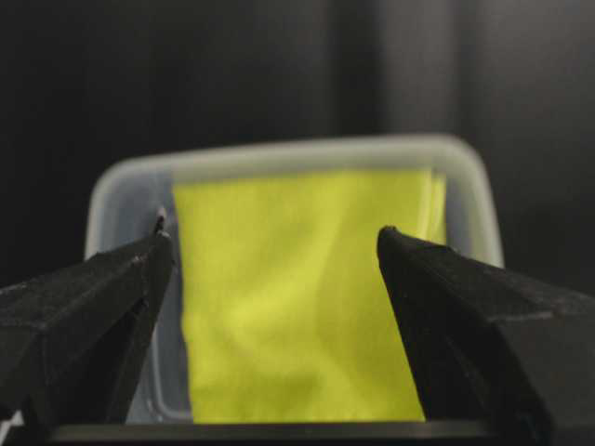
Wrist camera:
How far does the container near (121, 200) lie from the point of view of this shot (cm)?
34.4 centimeters.
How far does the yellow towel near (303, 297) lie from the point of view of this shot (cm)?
31.3 centimeters.
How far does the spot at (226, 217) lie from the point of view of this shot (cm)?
32.8 centimeters.
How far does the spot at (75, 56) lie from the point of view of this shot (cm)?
40.4 centimeters.
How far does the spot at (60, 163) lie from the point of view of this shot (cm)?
39.5 centimeters.
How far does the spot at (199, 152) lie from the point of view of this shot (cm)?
38.9 centimeters.
